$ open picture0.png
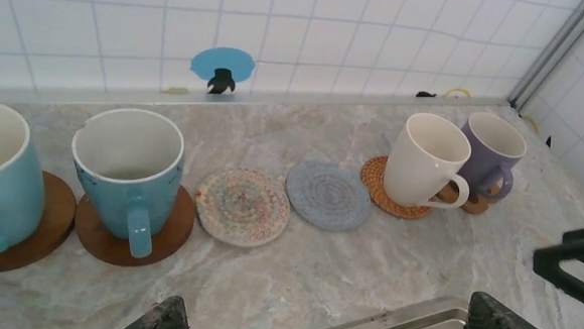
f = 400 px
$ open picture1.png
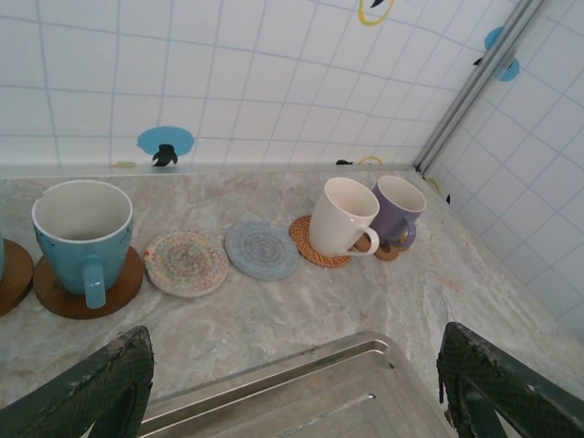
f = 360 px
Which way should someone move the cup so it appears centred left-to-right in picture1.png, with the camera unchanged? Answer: right
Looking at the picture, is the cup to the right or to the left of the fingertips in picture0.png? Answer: right
